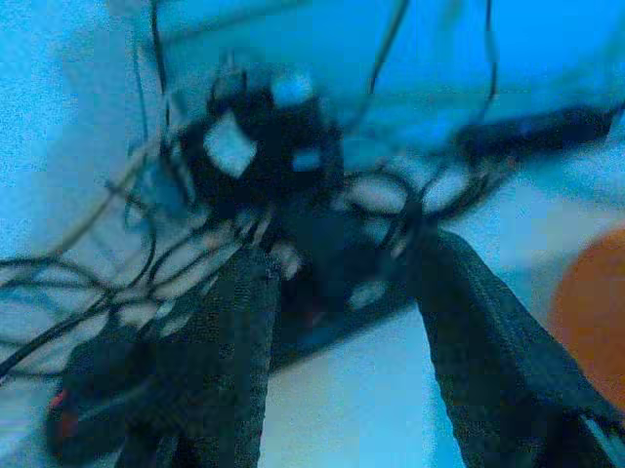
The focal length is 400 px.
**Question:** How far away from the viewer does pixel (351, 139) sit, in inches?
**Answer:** Approximately 19.0 in.

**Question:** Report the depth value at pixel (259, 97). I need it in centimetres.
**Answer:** Approximately 38.7 cm.

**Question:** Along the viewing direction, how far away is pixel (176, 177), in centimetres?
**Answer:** Approximately 44.8 cm.

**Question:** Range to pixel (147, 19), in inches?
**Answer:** Approximately 16.9 in.

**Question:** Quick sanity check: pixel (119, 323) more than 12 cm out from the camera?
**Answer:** Yes.

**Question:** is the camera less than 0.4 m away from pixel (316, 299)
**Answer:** Yes.

